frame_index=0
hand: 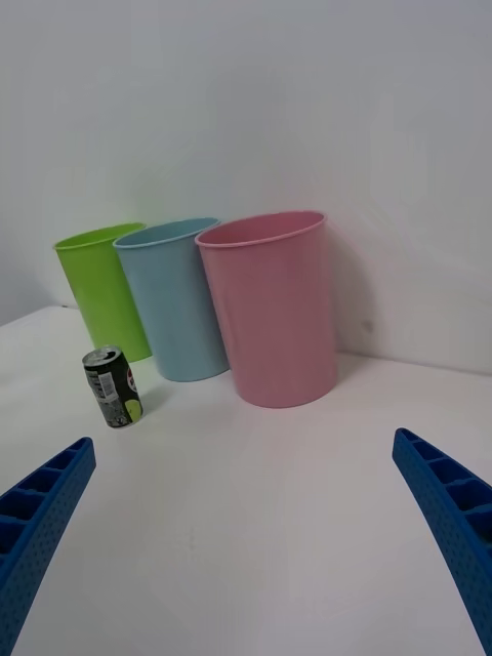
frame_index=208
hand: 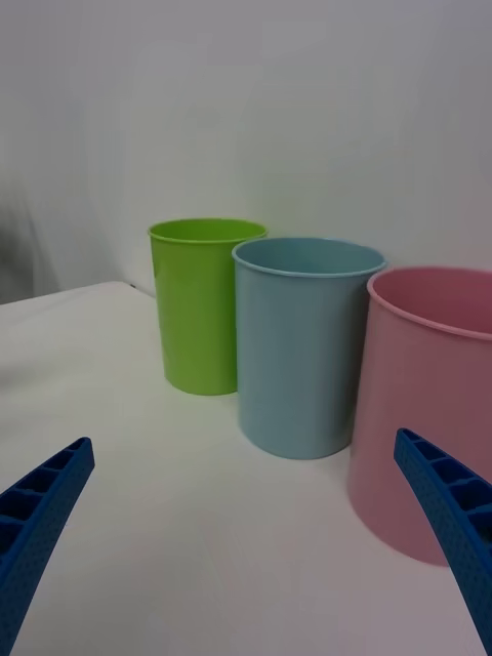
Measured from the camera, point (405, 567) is 0.344 m away.
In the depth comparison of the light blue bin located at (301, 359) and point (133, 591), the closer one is point (133, 591).
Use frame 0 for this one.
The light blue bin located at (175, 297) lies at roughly 0.569 m from the camera.
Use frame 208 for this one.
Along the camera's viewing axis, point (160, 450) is 0.475 m out.
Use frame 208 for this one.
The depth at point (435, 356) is 0.274 m.
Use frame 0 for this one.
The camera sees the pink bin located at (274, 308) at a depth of 0.464 m.
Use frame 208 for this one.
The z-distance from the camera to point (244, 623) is 0.302 m.
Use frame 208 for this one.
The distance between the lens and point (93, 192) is 1.006 m.
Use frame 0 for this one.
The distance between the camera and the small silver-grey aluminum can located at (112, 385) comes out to 0.523 m.
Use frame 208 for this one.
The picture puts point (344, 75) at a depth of 0.443 m.
